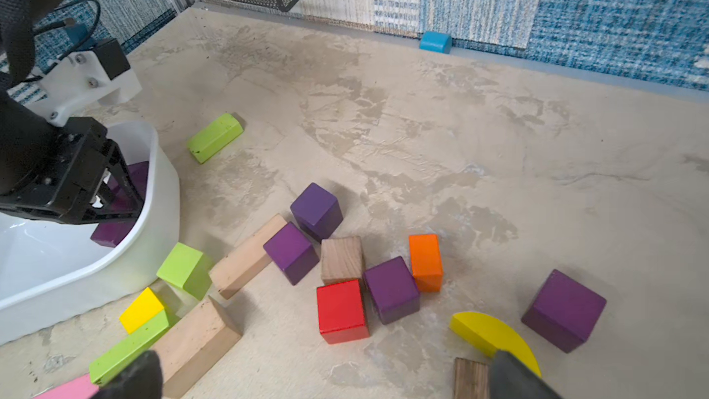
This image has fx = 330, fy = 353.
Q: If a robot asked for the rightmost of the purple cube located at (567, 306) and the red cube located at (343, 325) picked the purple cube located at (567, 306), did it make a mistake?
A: No.
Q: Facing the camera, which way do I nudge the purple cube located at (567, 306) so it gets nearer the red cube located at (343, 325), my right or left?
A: Right.
